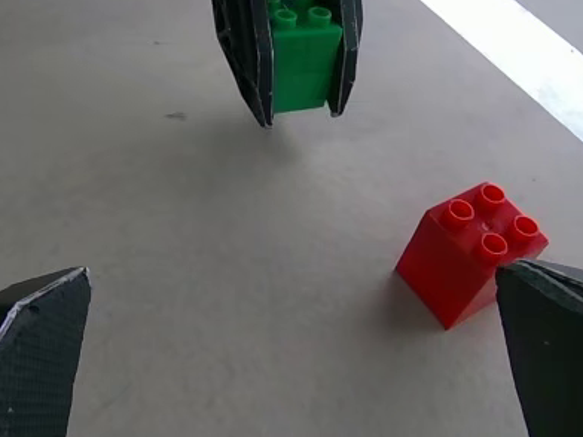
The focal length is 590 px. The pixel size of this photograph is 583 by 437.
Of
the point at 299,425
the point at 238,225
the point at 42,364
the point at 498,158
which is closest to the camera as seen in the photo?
the point at 42,364

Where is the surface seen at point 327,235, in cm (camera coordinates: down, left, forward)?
(0.7, -1.3, 22.6)

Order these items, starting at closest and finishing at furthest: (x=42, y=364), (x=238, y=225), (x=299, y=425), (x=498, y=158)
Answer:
(x=42, y=364) < (x=299, y=425) < (x=238, y=225) < (x=498, y=158)

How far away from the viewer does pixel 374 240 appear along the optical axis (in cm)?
22.8

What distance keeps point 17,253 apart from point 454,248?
14.9 cm

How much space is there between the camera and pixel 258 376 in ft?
0.61

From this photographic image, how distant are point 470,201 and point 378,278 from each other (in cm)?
4.3

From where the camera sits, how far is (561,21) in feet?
1.14

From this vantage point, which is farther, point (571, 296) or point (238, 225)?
point (238, 225)

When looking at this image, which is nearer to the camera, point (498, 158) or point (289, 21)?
point (289, 21)

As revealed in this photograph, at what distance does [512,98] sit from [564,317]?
9.45 inches

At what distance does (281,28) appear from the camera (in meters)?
0.23

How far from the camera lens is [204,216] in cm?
22.2

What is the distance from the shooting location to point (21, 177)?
220mm

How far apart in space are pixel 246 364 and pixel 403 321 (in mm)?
58

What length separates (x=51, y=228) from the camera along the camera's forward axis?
208 millimetres

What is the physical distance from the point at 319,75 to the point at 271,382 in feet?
0.41

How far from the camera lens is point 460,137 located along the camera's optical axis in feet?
0.90

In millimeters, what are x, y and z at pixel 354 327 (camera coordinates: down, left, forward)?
(37, -21, 203)

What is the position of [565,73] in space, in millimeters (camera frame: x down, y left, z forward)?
(-76, -144, 317)

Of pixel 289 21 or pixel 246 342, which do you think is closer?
pixel 246 342

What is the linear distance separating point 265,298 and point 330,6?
11.9 centimetres

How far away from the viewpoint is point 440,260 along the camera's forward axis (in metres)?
0.20
